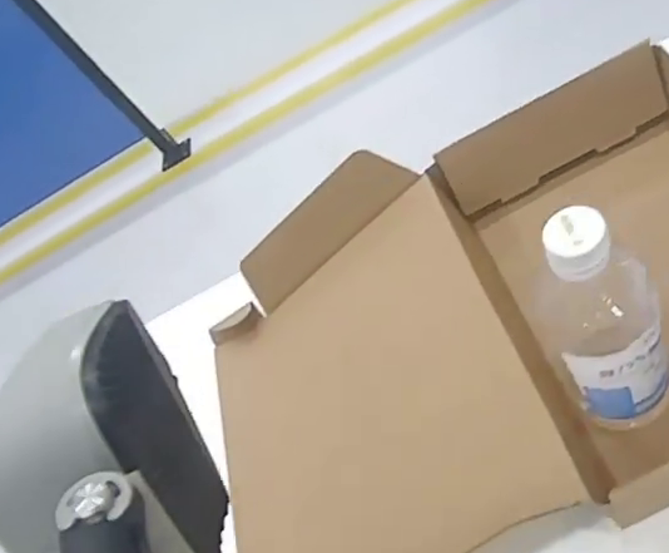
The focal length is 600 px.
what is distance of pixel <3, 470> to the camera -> From where the picture was taken, pixel <3, 470> is about 10.6 cm away.
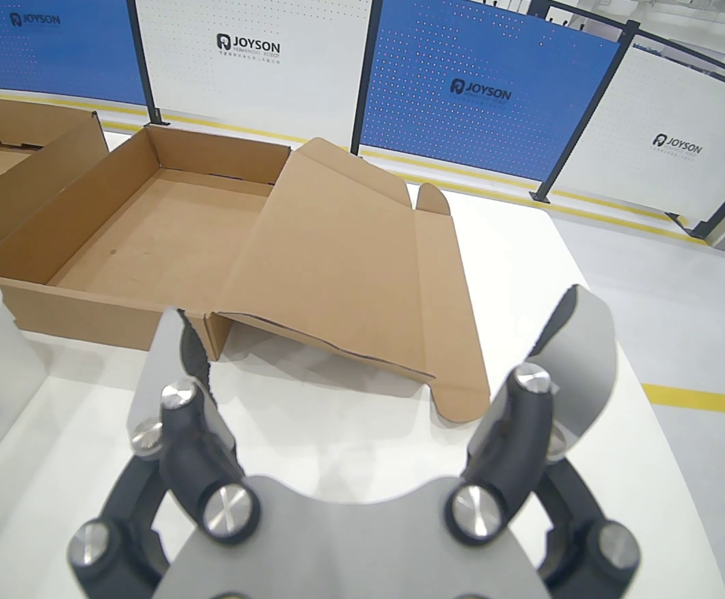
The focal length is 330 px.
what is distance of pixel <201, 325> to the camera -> From where the picture was taken, pixel <201, 325> is about 26.1 cm away.
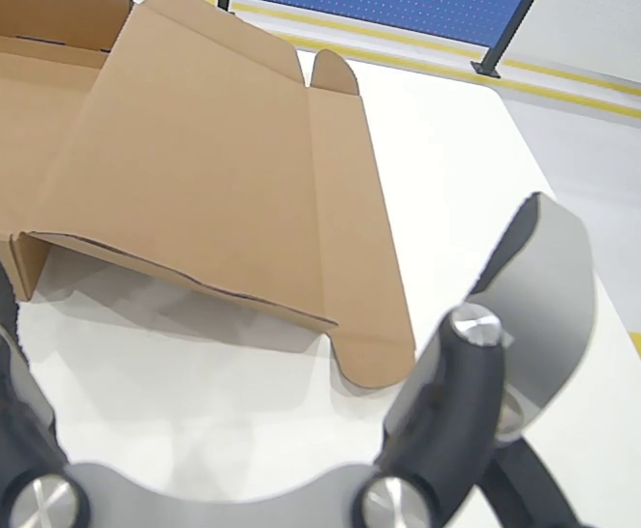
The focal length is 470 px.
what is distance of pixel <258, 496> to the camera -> From where the picture was taken, pixel <258, 496> is about 26.2 cm away.
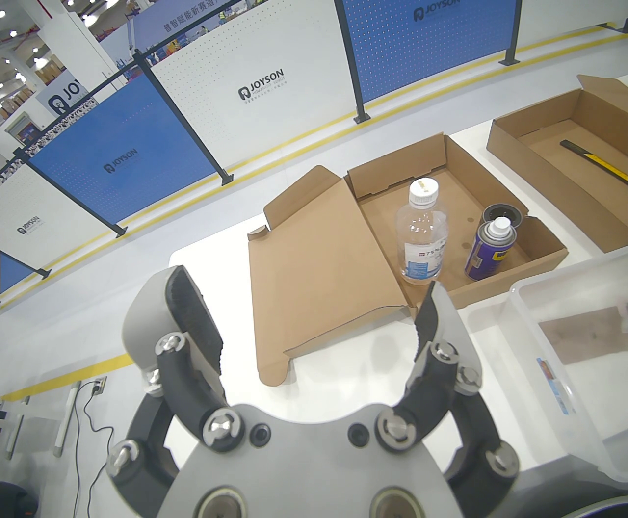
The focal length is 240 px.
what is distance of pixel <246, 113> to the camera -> From where the picture was taken, pixel <246, 113> is about 204.2 cm away.
